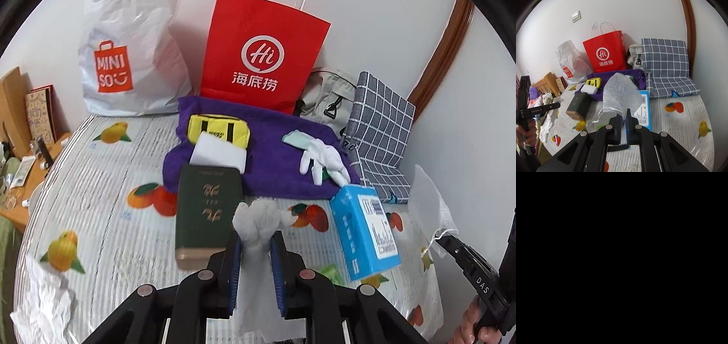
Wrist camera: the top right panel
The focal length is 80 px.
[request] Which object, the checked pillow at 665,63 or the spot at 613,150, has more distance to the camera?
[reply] the checked pillow at 665,63
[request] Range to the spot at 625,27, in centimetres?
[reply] 42.0 cm
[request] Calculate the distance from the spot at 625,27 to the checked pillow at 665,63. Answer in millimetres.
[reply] 349 mm
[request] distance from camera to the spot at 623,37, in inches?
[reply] 18.4 in
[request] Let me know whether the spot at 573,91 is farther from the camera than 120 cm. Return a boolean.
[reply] false
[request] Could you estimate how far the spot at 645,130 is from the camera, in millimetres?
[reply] 70 mm
